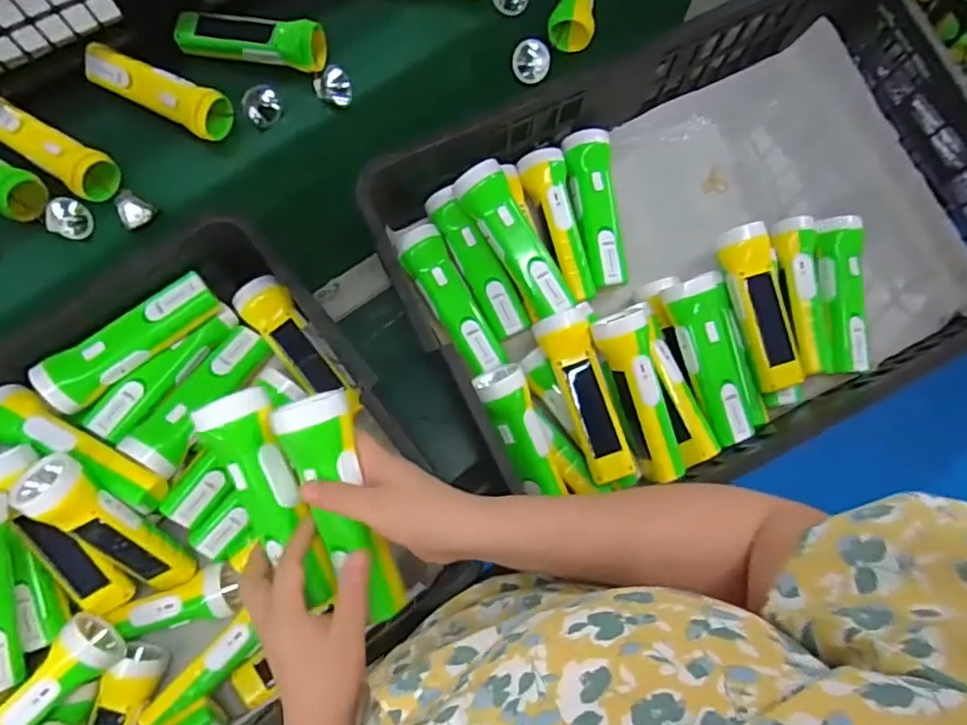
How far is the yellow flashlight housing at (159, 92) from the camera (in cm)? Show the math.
Edges: (85, 50), (233, 127)
Physical span ≈ 19.3 cm
Span in pixels = √((233 − 85)² + (127 − 50)²) = 167 px
Focal length ≈ 620 px
Depth = focal length × physical span ÷ span in pixels = 620 × 19.3 ÷ 167 = 71.7 cm
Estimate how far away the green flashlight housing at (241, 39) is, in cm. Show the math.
Edges: (174, 38), (327, 47)
Physical span ≈ 18.2 cm
Span in pixels = √((327 − 174)² + (47 − 38)²) = 153 px
Depth = focal length × physical span ÷ span in pixels = 620 × 18.2 ÷ 153 = 73.8 cm
